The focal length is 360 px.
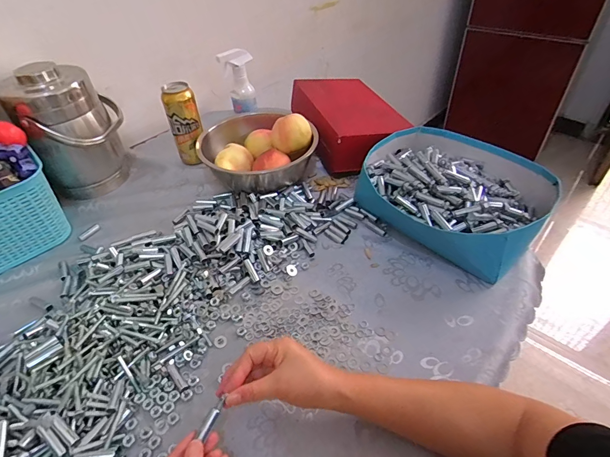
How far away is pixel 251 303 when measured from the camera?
1.763ft

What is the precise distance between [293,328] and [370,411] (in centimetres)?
16.5

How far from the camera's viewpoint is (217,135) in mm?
714

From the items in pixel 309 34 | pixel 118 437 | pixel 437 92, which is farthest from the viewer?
pixel 437 92

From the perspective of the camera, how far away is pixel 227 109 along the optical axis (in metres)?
1.011

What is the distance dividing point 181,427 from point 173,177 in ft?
1.701

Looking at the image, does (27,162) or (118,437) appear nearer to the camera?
(118,437)

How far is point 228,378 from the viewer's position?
37.9 centimetres

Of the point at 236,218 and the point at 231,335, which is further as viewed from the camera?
the point at 236,218

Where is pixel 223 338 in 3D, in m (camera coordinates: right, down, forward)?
(-0.113, 0.152, 0.495)

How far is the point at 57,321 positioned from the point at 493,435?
544 millimetres

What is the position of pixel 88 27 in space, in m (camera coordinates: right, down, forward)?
(-0.448, -0.417, 0.744)

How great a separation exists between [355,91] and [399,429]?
72.6 centimetres

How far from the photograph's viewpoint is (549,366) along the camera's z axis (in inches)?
48.64

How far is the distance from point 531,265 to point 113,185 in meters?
0.807

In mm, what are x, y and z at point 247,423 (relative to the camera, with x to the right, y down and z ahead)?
(-67, 227, 417)

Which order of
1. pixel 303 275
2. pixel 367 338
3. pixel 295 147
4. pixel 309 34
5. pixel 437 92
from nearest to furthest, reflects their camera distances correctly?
pixel 367 338
pixel 303 275
pixel 295 147
pixel 309 34
pixel 437 92

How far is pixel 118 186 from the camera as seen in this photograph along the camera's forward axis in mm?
766

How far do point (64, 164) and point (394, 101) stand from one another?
1924 millimetres

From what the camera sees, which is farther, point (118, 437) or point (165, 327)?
point (165, 327)

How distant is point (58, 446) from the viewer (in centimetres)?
38.3

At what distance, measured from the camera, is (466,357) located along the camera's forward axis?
0.465 m

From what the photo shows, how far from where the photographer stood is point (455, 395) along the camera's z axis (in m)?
0.376
